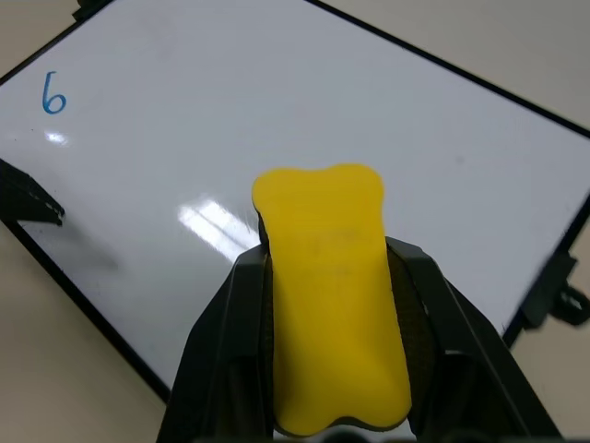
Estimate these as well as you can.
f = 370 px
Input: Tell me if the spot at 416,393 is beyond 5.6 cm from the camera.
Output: Yep
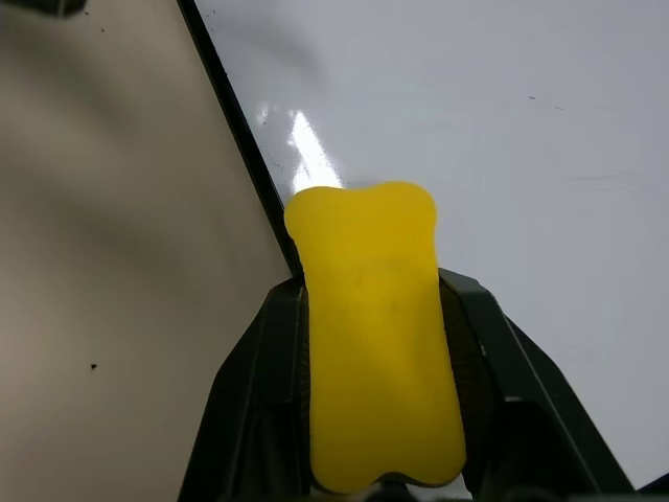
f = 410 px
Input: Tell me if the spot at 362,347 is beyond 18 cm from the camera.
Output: Nope
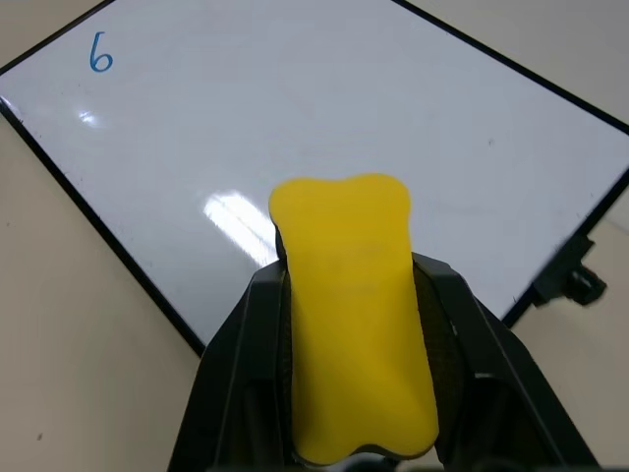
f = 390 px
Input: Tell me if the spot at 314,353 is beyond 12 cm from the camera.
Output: Nope
